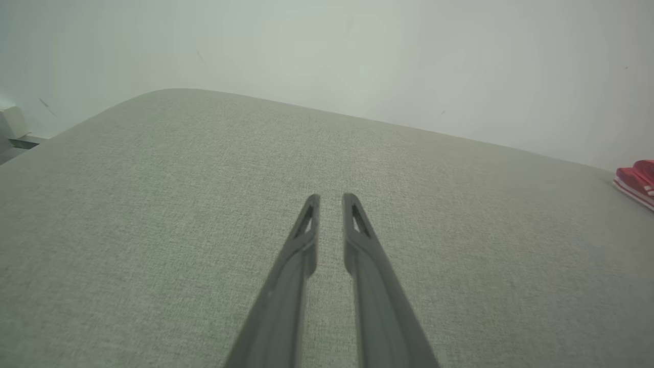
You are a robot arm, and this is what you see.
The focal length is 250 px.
What's the depth to the spot at pixel (406, 84), in cm? Return JSON.
=> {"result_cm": 57.5}
What's the depth to the spot at pixel (494, 75), in cm? Return JSON.
=> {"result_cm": 55.4}
What's the depth to the spot at pixel (288, 114), in cm? Return JSON.
=> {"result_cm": 39.2}
What's the depth to the spot at pixel (584, 205), in cm? Return JSON.
=> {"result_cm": 31.9}
What's the depth to the spot at pixel (77, 288), in cm? Return JSON.
=> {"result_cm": 14.9}
What's the depth to the spot at pixel (436, 263), in cm? Return JSON.
=> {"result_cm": 20.3}
Tell me the distance between the camera and the spot at pixel (257, 51). Answer in cm. Return JSON.
=> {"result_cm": 54.6}
